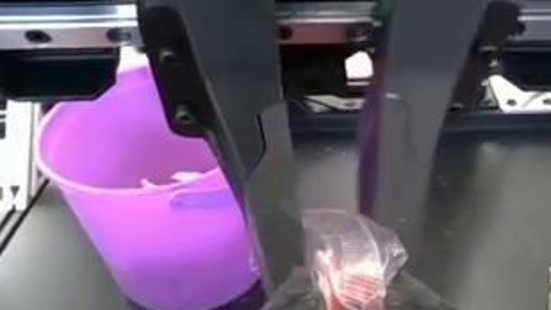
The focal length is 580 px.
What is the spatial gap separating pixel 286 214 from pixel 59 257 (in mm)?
357

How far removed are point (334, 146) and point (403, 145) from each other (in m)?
0.384

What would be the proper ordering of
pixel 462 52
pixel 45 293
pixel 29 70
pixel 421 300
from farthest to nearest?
pixel 45 293
pixel 29 70
pixel 462 52
pixel 421 300

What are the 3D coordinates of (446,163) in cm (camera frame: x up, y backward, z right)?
(-0.7, -47.8, 14.2)

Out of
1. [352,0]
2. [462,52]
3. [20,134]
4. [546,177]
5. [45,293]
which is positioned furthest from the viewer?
[20,134]

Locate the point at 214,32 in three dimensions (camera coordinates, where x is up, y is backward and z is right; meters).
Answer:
(0.025, -0.125, -0.013)

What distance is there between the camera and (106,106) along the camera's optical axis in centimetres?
40.0

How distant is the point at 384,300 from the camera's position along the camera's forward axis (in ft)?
0.292

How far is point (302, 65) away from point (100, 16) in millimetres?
55

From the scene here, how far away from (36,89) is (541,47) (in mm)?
151

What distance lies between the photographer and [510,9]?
0.422ft

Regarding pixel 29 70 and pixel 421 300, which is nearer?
pixel 421 300

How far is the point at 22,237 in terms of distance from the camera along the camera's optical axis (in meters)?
0.449

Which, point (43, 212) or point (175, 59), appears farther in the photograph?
point (43, 212)

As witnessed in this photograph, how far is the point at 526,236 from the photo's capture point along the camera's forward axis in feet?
1.305

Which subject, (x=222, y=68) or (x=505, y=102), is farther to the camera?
(x=505, y=102)

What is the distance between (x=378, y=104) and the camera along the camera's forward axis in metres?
0.129

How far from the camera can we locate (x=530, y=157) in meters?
0.471

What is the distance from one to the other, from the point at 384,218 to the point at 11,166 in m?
0.442

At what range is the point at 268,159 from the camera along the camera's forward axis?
0.121 meters

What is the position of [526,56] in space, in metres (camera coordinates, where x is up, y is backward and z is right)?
(0.030, -0.178, 0.077)

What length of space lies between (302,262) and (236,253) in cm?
24.1

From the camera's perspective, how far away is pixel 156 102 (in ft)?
1.368
